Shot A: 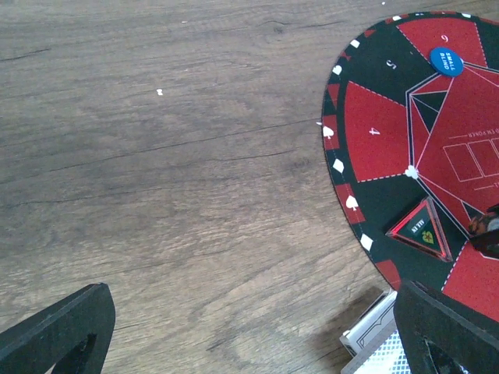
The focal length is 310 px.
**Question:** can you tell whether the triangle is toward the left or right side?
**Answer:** Right

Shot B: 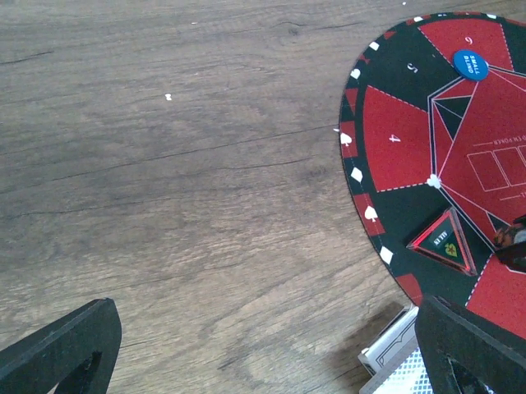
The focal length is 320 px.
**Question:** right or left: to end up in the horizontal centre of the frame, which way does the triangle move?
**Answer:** Left

